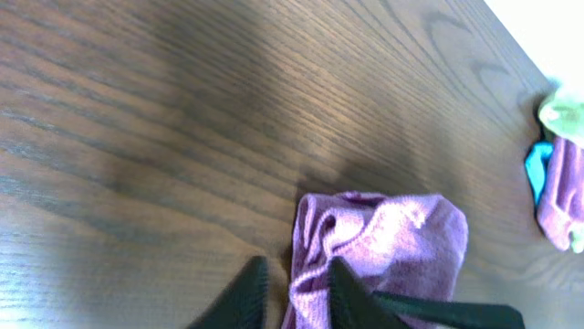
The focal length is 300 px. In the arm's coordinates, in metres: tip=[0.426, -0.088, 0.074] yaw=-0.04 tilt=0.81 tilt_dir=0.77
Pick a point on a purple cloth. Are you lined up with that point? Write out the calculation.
Purple cloth: at (398, 237)
Where the gripper would land if lowered straight down: (204, 238)
Gap right in the picture ≈ 0.096 m
Gap up in the picture ≈ 0.001 m
Picture right, in the arm's axes = (cos(yaw), sin(yaw)) = (cos(-0.04), sin(-0.04)) = (0.999, -0.040)
Picture up, in the arm's axes = (-sin(yaw), cos(yaw)) = (0.040, 0.999)
Move = gap right × picture right + gap up × picture up = 0.096 × (0.999, -0.040) + 0.001 × (0.040, 0.999) = (0.096, -0.003) m
Goal = tip + move = (0.426, -0.088) + (0.096, -0.003) = (0.522, -0.091) m
Distance to move = √(0.096² + (-0.003)²) = 0.096 m
Lined up (within 0.02 m)? 0.096 ≥ 0.02, so no
